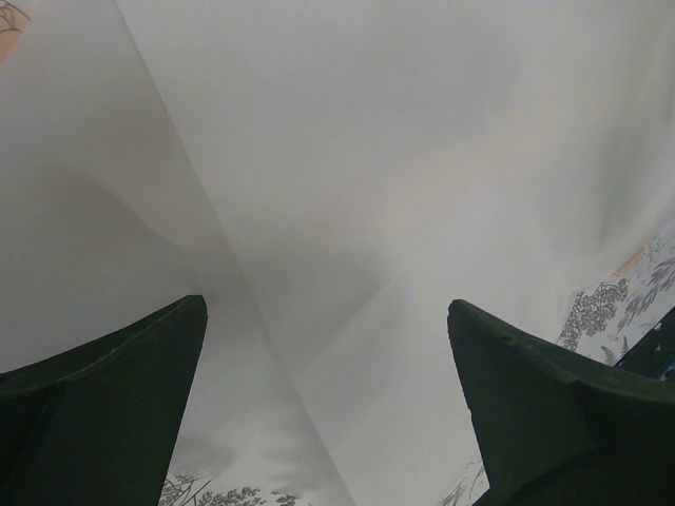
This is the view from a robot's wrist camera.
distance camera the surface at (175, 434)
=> about 12.4 cm
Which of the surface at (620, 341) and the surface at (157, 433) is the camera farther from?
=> the surface at (620, 341)
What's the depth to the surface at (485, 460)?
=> about 11.5 cm
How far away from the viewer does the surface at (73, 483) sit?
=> about 7.5 cm
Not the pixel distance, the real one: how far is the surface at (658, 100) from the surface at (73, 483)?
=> about 32.1 cm
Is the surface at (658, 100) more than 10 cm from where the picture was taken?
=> yes
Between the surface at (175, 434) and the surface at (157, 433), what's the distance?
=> about 1.6 cm
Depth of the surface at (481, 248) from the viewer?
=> about 22.3 cm
